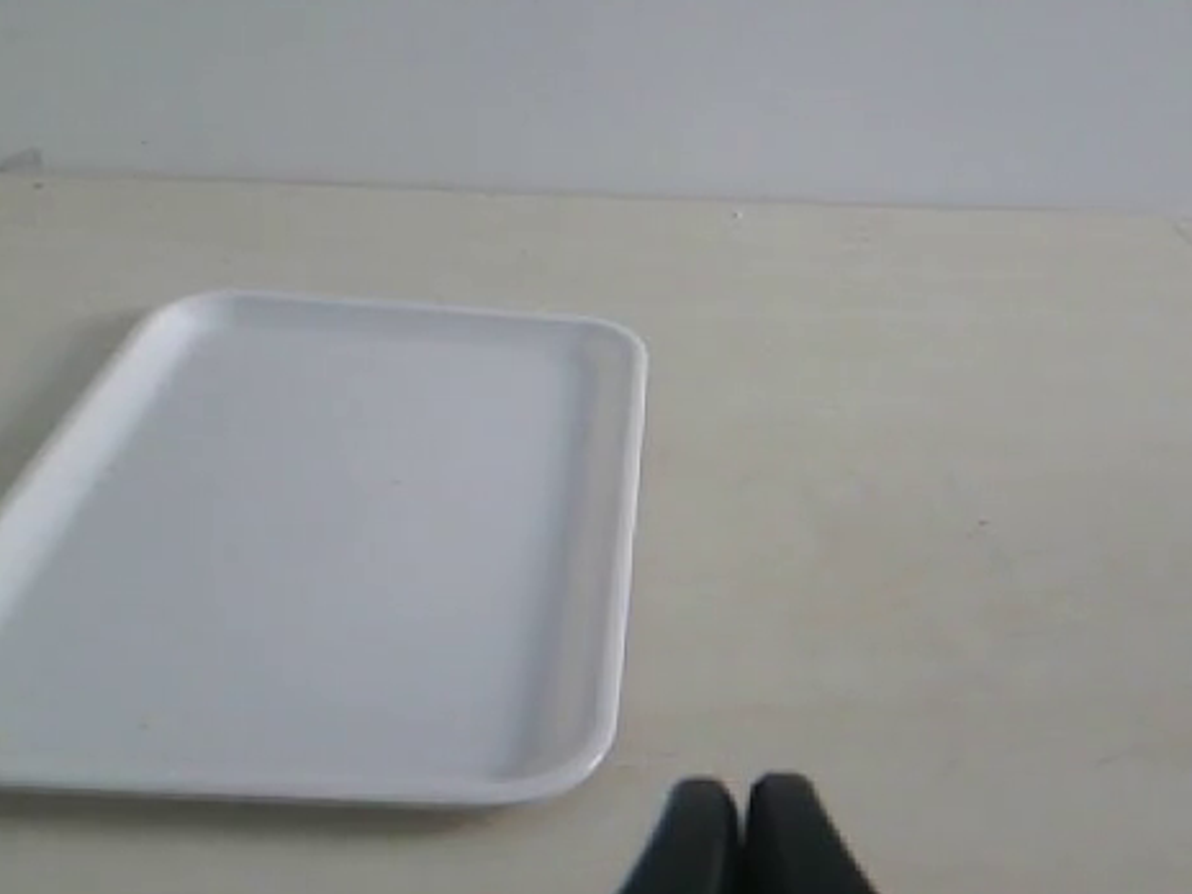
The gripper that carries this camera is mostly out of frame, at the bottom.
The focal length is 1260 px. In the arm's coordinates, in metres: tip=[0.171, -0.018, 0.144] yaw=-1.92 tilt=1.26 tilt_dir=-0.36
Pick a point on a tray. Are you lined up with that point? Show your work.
Tray: at (294, 543)
Where the gripper would land, going straight down: below the picture
Offset right in the picture ≈ -0.137 m
Offset up in the picture ≈ 0.249 m
Picture right, in the arm's axes = (cos(yaw), sin(yaw)) = (cos(-1.92), sin(-1.92)) = (-0.342, -0.940)
Picture up, in the arm's axes = (-sin(yaw), cos(yaw)) = (0.940, -0.342)
Move = offset right × picture right + offset up × picture up = -0.137 × (-0.342, -0.940) + 0.249 × (0.940, -0.342) = (0.281, 0.044) m
Goal = tip + move = (0.171, -0.018) + (0.281, 0.044) = (0.452, 0.026) m
Distance to move = √(0.281² + 0.044²) = 0.284 m
Lined up (within 0.02 m)? 0.284 ≥ 0.02, so no
